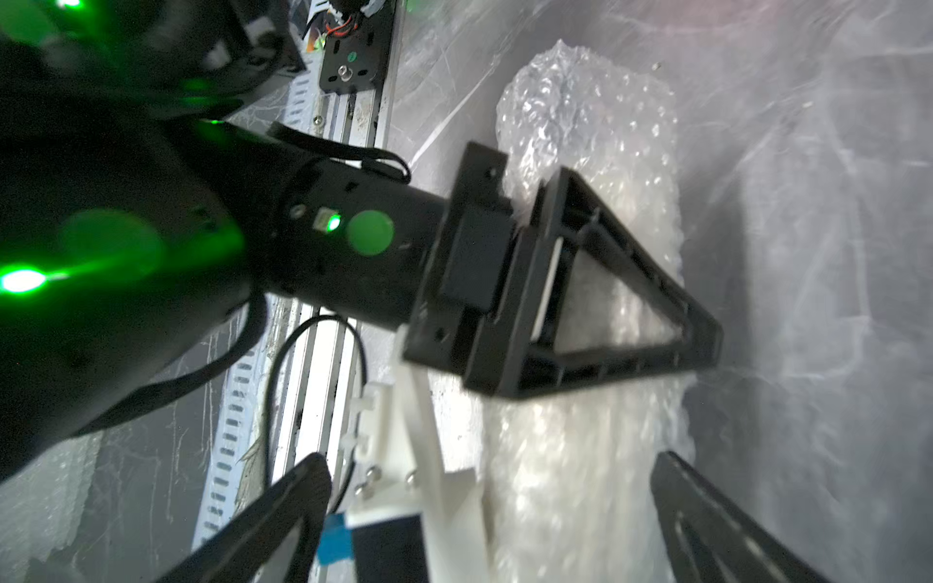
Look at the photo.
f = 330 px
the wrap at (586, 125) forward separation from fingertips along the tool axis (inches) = 3.4
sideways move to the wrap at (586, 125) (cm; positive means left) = -4.3
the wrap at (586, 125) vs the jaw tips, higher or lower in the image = higher
